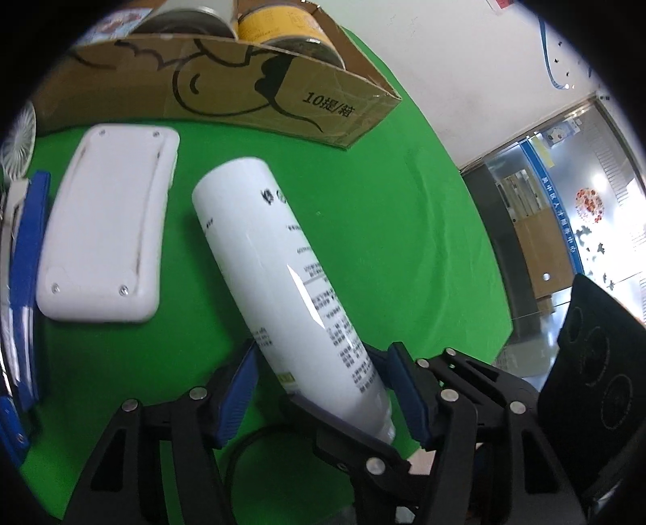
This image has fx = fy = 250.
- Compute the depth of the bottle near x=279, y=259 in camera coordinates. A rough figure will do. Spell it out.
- ten centimetres
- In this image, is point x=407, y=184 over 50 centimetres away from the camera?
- no
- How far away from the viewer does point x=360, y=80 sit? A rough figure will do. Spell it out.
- fourteen centimetres
